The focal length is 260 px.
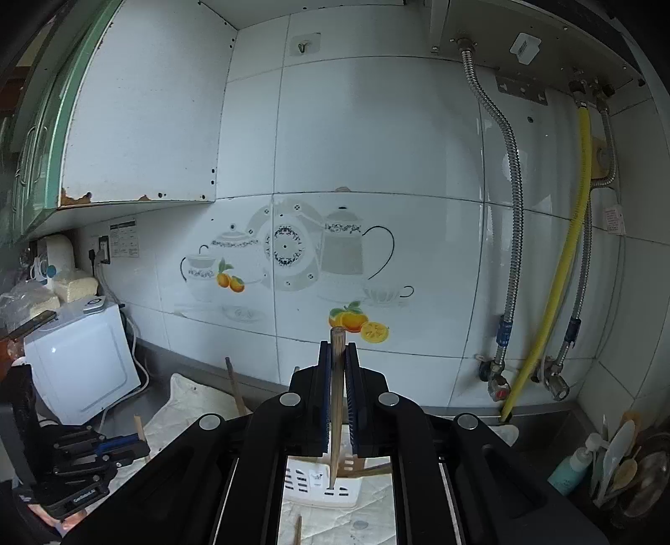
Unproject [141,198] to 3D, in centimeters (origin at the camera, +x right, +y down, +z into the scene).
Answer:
(-26.2, -11.8, 26.4)

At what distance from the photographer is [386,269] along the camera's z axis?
381mm

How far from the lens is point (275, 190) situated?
39.3 centimetres

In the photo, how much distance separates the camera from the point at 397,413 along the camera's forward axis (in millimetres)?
71

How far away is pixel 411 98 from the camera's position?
30.6 cm

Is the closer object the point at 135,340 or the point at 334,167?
the point at 334,167

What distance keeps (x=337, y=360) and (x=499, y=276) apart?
1.114 feet

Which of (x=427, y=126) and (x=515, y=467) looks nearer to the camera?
(x=515, y=467)

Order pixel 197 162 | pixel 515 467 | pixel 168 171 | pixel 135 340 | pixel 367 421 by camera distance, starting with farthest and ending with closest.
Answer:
pixel 135 340 > pixel 197 162 > pixel 168 171 > pixel 367 421 > pixel 515 467

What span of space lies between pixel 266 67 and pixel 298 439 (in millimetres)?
537

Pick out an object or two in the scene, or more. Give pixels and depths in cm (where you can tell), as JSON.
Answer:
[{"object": "white appliance", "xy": [84, 356]}, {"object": "holder", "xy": [323, 486], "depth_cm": 28.8}]

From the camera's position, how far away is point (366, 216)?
0.370 meters

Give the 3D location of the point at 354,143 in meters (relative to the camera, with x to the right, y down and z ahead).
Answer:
(0.031, -0.214, 0.346)

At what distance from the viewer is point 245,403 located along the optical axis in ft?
1.599

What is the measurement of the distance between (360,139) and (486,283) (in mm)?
289

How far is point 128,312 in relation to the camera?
0.587m

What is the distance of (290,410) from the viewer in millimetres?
73

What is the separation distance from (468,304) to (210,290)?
469 millimetres
